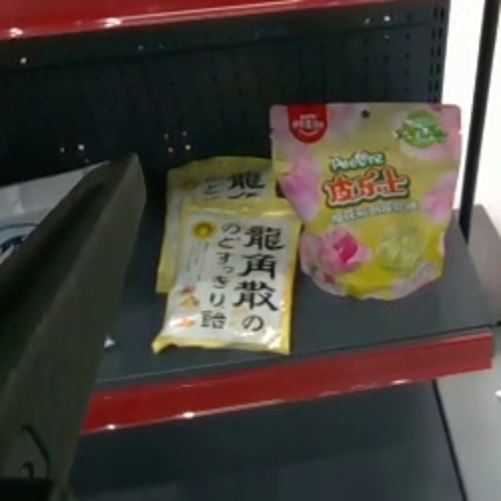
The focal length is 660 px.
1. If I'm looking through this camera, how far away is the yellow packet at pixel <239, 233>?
73.2 cm or so.
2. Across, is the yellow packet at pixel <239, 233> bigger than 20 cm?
No
